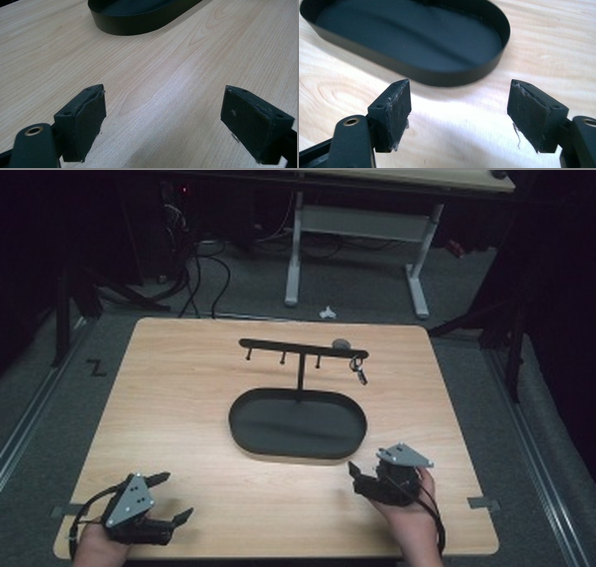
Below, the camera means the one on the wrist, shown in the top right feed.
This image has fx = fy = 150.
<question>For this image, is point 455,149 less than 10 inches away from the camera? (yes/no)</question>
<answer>yes</answer>
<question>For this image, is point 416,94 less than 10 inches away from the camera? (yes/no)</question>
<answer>yes</answer>
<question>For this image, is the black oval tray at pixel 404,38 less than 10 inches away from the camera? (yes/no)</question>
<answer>yes</answer>
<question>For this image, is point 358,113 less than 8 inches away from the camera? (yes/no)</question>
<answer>yes</answer>
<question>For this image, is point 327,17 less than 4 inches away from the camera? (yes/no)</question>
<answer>no</answer>
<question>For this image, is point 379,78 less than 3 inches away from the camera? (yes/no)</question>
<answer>no</answer>
